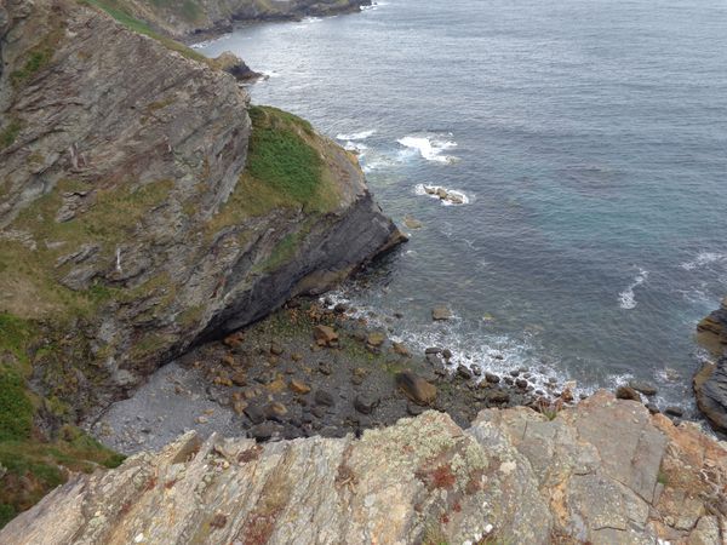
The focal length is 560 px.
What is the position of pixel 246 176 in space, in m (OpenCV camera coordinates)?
(-11.71, -9.64, 55.72)

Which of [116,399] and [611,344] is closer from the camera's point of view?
[116,399]

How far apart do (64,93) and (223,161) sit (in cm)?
1391

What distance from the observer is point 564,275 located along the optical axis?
6150 centimetres

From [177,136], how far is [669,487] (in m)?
44.0

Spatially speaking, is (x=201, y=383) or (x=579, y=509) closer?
(x=579, y=509)

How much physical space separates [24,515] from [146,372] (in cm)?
2074

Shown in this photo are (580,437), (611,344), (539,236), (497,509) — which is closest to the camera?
(497,509)

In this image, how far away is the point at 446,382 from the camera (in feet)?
162

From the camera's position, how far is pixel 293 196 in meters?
56.4

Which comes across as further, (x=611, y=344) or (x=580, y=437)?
(x=611, y=344)

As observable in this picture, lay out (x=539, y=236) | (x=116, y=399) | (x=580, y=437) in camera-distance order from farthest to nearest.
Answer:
(x=539, y=236), (x=116, y=399), (x=580, y=437)

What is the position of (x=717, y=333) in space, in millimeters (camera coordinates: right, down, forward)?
(33612, 5803, 52781)

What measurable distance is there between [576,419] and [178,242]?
34261 millimetres

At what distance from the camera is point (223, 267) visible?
50.2m

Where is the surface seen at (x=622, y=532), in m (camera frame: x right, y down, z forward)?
(11.27, 11.32, 24.25)

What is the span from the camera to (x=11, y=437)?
31.7 metres

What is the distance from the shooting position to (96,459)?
109ft

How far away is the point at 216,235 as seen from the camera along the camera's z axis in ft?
164

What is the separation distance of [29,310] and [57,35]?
23456 mm

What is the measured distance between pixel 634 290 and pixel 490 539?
4372 cm

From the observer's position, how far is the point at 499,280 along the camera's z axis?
61406mm

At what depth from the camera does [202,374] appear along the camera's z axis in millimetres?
47656
